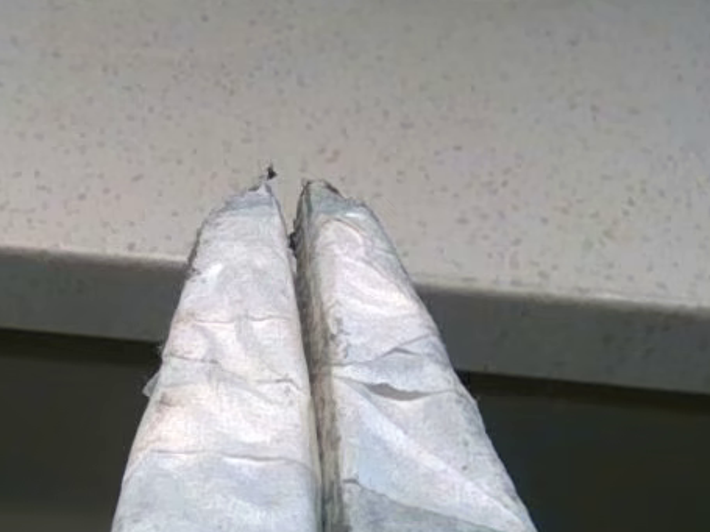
* **camera-to-spot at pixel column 482, row 222 distance:** 362 millimetres.
* **the spot at pixel column 443, row 161-the spot at pixel column 155, row 272 closer to camera:** The spot at pixel column 155, row 272.
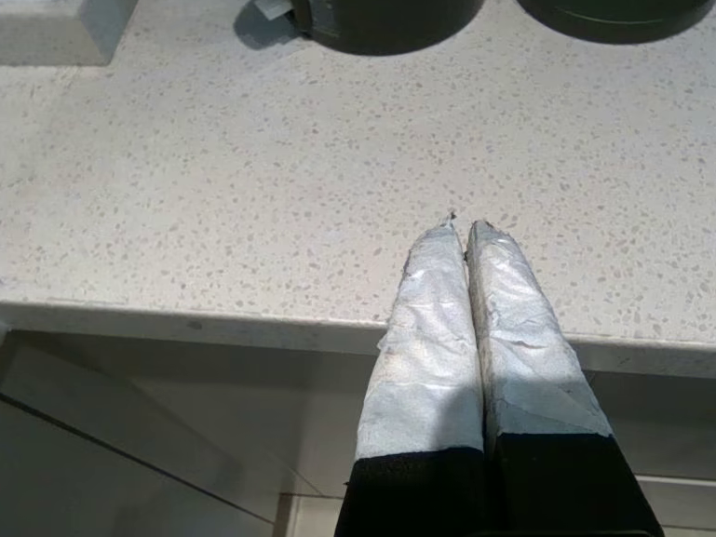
* **camera-to-spot at pixel column 715, row 465 distance:** 537 millimetres.
* **the spot at pixel column 695, row 117-the spot at pixel column 84, row 504 closer to camera:** The spot at pixel column 695, row 117.
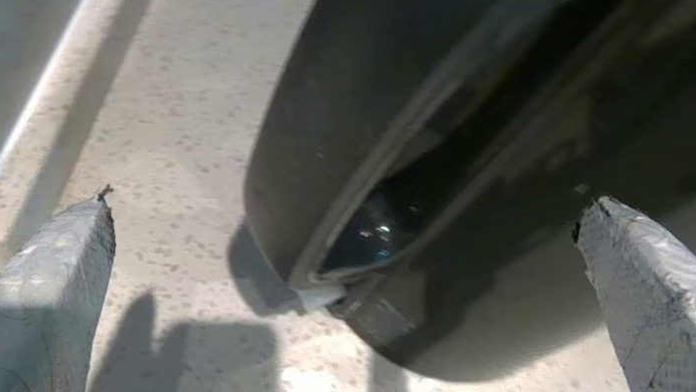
* **camera-to-spot at pixel column 149, row 80 distance:** 328 millimetres.
* **the spot at pixel column 448, row 365-the spot at pixel column 244, row 4 closer to camera:** The spot at pixel column 448, row 365.
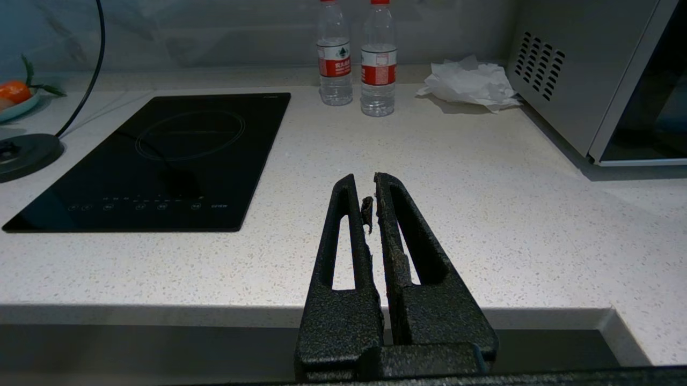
* **camera-to-steel oven at column 590, row 75 distance:** 455 millimetres.
* **the spot at pixel column 43, row 265-the crumpled tissue at column 469, row 81 closer to camera:** The spot at pixel column 43, row 265.
